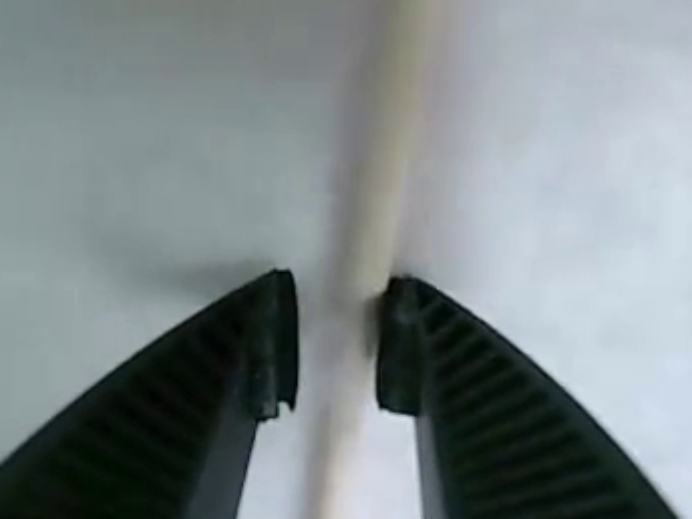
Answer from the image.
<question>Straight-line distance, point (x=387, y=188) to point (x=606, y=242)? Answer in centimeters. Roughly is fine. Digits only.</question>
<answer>3</answer>
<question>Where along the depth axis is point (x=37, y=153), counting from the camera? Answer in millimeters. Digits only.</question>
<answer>135</answer>
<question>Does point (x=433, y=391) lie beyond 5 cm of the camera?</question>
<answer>Yes.</answer>
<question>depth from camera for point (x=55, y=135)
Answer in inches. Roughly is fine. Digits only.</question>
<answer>5</answer>
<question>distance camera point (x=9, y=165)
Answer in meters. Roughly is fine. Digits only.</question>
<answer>0.14</answer>
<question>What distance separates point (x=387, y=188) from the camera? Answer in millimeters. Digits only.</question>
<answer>135</answer>
